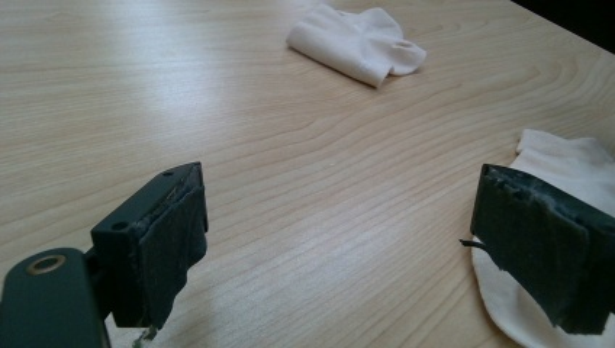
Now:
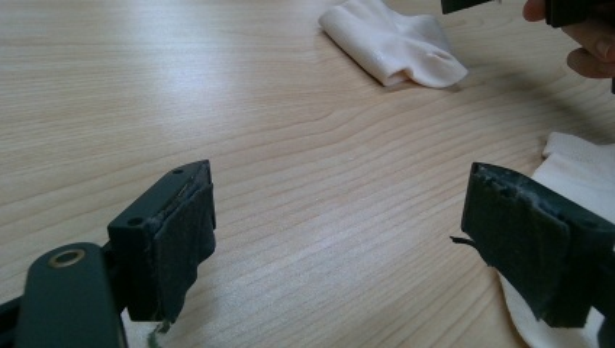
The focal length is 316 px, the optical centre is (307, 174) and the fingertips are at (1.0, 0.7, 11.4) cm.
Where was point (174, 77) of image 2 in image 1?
[162, 95]
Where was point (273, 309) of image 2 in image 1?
[261, 308]
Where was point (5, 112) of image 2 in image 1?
[3, 136]
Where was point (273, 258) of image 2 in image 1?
[260, 261]
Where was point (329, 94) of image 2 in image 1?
[311, 104]
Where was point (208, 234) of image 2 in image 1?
[198, 237]
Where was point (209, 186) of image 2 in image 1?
[200, 189]
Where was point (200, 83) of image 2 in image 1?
[188, 99]
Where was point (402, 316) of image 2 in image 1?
[383, 309]
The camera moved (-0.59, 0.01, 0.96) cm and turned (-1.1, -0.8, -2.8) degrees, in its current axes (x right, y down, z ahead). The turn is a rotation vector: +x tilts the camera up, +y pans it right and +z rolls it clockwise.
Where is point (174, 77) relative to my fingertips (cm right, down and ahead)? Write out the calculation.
Match in image 1: (162, 95)
Lens distortion: small
With the camera's turn undone = (162, 95) rotated by (1.1, 0.8, 2.8) degrees = (171, 82)
Disparity in y = 82 − 77 = 5 px, too small to triangulate
Estimated depth ≈ 17.1 cm
Right of the camera = (x − centre x) × depth ÷ focal length = (174 − 307) × 17.1 ÷ 316 = -7.2 cm
Down from the camera = (y − centre y) × depth ÷ focal length = (77 − 174) × 17.1 ÷ 316 = -5.2 cm
From the fingertips = (right, down, depth) − fingertips = (-7.2, -5.2, 17.1) − (1.0, 0.7, 11.4) = (-8.2, -5.9, 5.7) cm
Between the fingers? no
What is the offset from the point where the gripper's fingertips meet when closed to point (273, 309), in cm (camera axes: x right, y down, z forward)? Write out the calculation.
Match in image 1: (261, 308)
Lens distortion: small
With the camera's turn undone = (261, 308) rotated by (1.1, 0.8, 2.8) degrees = (260, 298)
Disparity in x = 260 − 273 = -13 px
Pixels from centre = 260 − 307 = -47 px
Depth = (focal length × move right − pixels from centre × move ahead) ÷ disparity = (316 × (-0.59) − (-47) × 0.96) ÷ (-13) = (-186.44 − (-45.12)) ÷ (-13) = -141.32 ÷ (-13) = 10.9 cm
Right of the camera = (x − centre x) × depth ÷ focal length = (273 − 307) × 10.9 ÷ 316 = -1.2 cm
Down from the camera = (y − centre y) × depth ÷ focal length = (309 − 174) × 10.9 ÷ 316 = 4.7 cm
From the fingertips = (right, down, depth) − fingertips = (-1.2, 4.7, 10.9) − (1.0, 0.7, 11.4) = (-2.2, 4.0, -0.5) cm
Between the fingers? no
